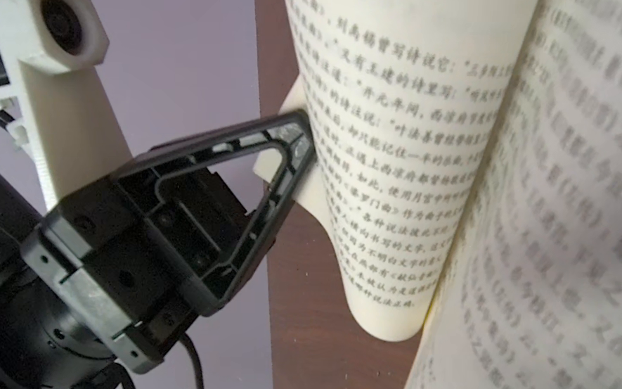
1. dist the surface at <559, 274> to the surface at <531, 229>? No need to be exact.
Approximately 1 cm.
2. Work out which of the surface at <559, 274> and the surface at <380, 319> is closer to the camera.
The surface at <559, 274>.
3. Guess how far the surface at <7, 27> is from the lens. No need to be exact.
Approximately 20 cm.
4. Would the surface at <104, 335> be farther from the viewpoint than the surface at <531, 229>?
Yes.
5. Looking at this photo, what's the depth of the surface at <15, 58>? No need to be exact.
Approximately 20 cm.
